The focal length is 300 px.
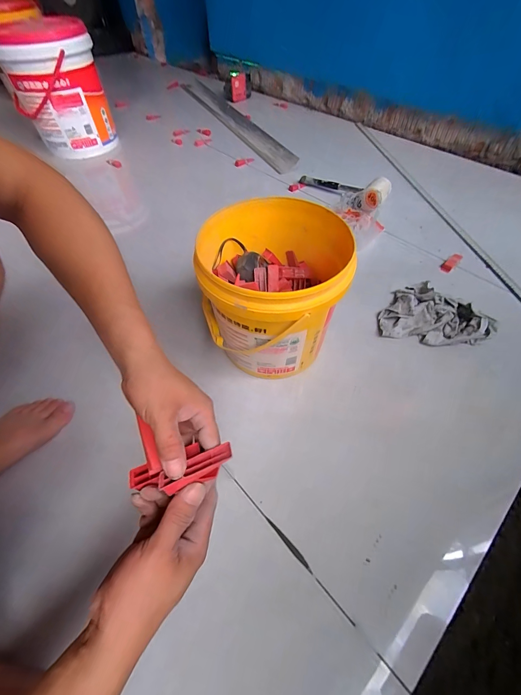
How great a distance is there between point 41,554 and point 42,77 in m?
1.309

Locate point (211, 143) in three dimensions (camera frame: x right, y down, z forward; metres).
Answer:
(-0.203, -0.846, 1.232)

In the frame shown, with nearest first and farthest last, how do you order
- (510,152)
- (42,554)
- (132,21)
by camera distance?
(42,554) < (510,152) < (132,21)

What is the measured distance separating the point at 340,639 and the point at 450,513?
0.733 ft

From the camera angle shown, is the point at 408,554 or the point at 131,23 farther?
the point at 131,23

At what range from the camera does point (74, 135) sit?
3.538 feet

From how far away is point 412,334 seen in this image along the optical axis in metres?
0.642

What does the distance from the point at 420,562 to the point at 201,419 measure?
37.0cm

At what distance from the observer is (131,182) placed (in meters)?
1.264

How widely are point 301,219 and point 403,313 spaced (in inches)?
12.55

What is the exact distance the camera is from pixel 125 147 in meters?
1.342

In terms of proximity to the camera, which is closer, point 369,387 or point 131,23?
point 369,387

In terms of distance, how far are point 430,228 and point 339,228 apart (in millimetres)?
582

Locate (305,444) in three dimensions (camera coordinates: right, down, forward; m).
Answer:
(0.080, 0.174, 0.531)

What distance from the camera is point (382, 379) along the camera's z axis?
573 millimetres

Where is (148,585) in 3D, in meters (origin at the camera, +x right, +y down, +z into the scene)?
(-0.088, 0.188, 0.234)

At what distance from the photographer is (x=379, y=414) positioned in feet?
1.739

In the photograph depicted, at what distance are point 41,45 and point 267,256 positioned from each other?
1.068 m

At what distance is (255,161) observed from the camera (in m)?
1.155

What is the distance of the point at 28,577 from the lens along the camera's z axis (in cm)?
42.3

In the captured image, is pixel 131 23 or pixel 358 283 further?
pixel 131 23

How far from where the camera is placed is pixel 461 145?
1.194m

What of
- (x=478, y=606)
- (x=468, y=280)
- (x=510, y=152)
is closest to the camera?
(x=478, y=606)
